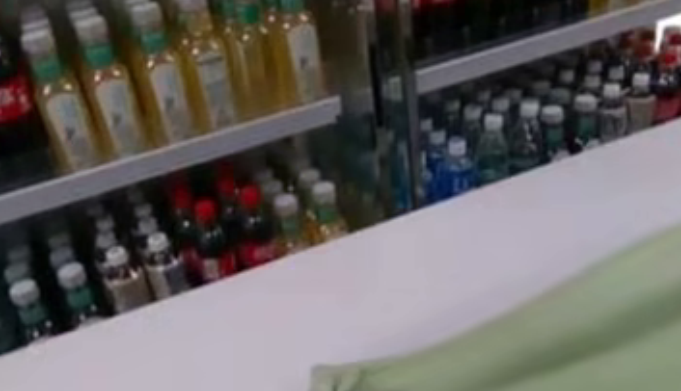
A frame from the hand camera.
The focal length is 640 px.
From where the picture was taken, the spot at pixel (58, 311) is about 98.0 cm away.
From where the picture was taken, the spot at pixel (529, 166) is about 125.5 cm away.
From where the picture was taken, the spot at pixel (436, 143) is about 122.1 cm away.
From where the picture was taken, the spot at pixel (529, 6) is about 117.4 cm away.
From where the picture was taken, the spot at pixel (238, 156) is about 118.7 cm away.
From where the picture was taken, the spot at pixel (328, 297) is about 43.6 cm away.
